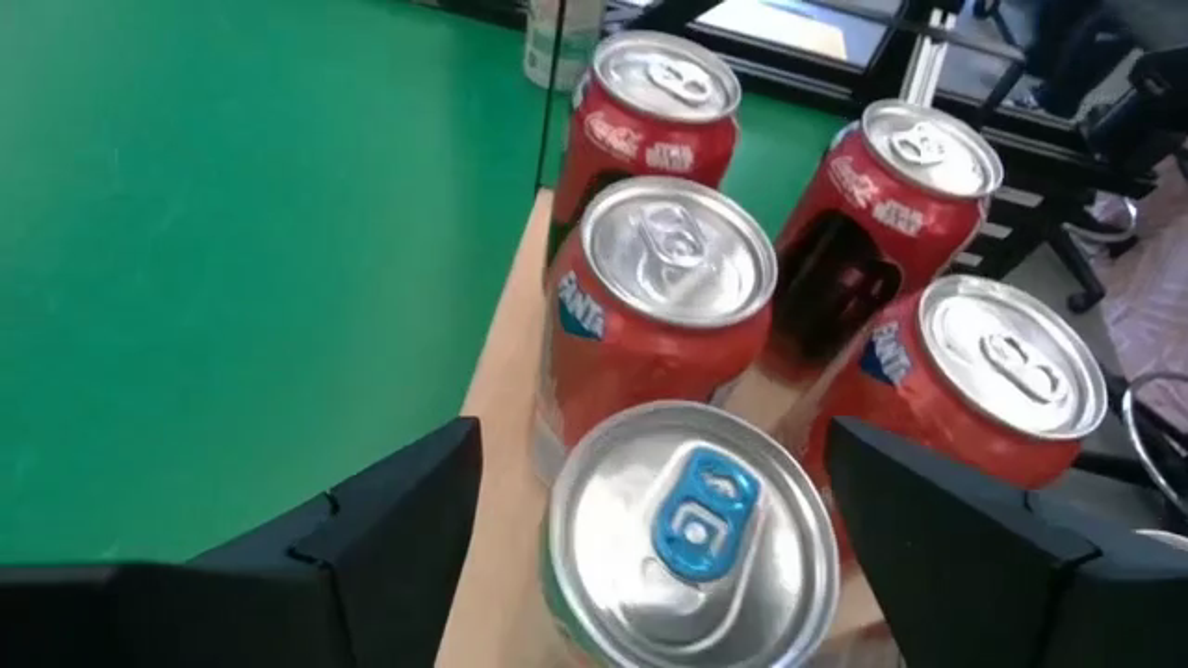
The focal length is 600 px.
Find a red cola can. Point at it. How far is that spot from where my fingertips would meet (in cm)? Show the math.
Where the fingertips would meet: pixel (654, 445), depth ≈ 11.0 cm
Red cola can: pixel (888, 214), depth ≈ 21.5 cm
Forward = object depth − fingertip depth = 21.5 − 11.0 = 10.5 cm
Right of the fingertips ≈ 9.4 cm
Down from the fingertips ≈ -6.4 cm
Straight-line distance = √(forward² + right² + down²) = √(10.5² + 9.4² + (-6.4)²) = 15.5 cm
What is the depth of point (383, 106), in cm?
44.1
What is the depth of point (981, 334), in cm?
16.7
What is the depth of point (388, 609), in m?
0.071
